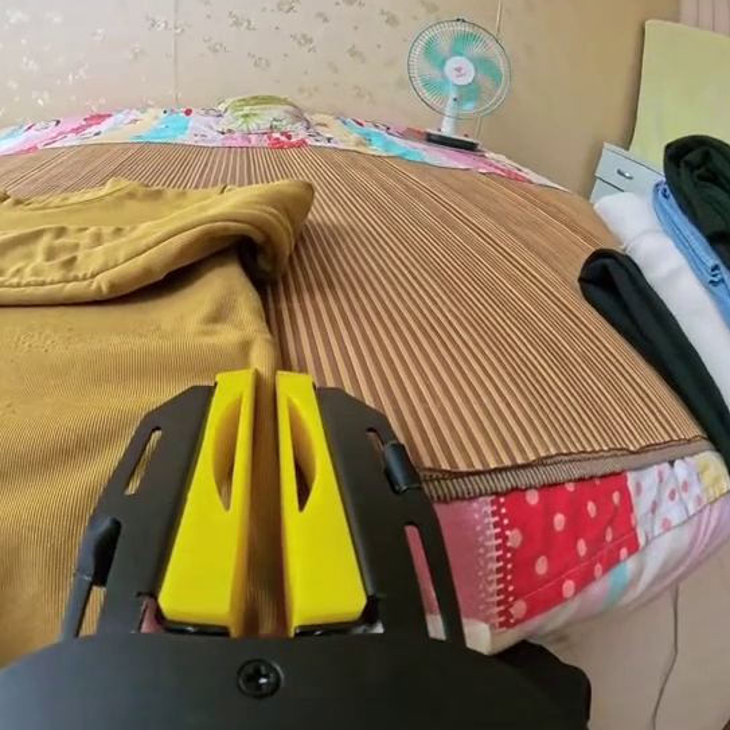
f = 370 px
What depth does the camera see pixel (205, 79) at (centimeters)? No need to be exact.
approximately 119 centimeters
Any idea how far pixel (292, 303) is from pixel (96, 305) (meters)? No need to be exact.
approximately 0.15 meters
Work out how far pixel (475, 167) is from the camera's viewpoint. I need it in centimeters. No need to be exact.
approximately 103 centimeters
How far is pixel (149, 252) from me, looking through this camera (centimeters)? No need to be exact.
approximately 23 centimeters
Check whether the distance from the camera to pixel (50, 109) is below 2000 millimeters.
yes
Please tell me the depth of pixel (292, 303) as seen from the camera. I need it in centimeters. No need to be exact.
approximately 28 centimeters
